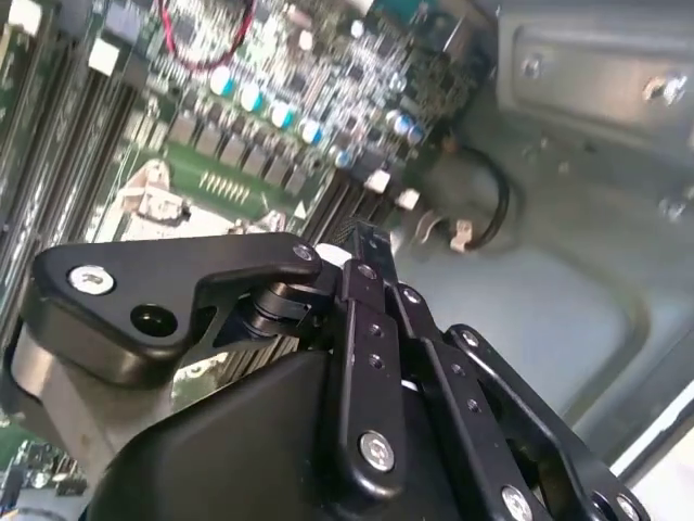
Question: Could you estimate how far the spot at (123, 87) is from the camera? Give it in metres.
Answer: approx. 0.153 metres

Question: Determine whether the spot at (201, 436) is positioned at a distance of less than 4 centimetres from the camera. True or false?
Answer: false

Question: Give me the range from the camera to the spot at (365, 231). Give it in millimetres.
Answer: approx. 151 millimetres

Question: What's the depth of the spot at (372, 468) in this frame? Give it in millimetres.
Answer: approx. 60 millimetres

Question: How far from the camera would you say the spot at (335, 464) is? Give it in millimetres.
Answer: approx. 61 millimetres

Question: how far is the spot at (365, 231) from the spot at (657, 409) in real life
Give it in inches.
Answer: approx. 3.9 inches

